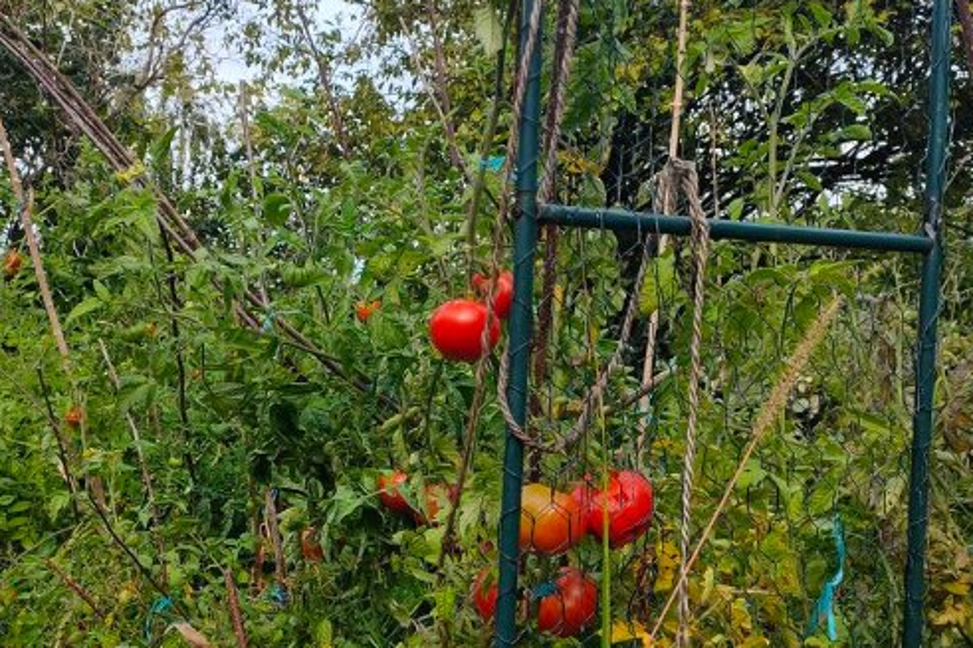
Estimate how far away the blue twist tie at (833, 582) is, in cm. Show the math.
Edges: (836, 515), (824, 636)
True size ≈ 16.5 cm
Size in pixels = √((836 - 824)² + (636 - 515)²) = 122 px
Focal length ≈ 1200 px
Distance = focal length × true size / size in pixels = 1200 × 16.5 / 122 = 162.3 cm
